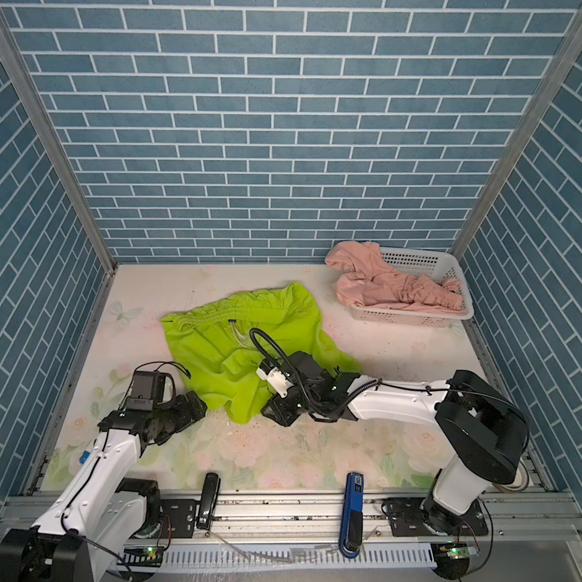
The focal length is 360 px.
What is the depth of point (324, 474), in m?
0.817
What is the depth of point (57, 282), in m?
0.979
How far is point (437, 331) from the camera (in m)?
1.073
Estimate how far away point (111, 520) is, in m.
0.560
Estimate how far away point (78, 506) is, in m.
0.453
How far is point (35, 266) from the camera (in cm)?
88.3
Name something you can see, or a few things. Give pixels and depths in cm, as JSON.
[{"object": "pink shorts", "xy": [361, 277], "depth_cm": 110.2}, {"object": "aluminium front rail", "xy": [282, 517], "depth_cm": 76.8}, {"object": "white plastic laundry basket", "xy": [442, 265], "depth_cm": 114.9}, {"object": "blue black handheld device", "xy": [351, 525], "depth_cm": 72.2}]
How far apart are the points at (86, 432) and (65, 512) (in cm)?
48.3
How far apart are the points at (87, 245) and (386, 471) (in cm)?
108.1
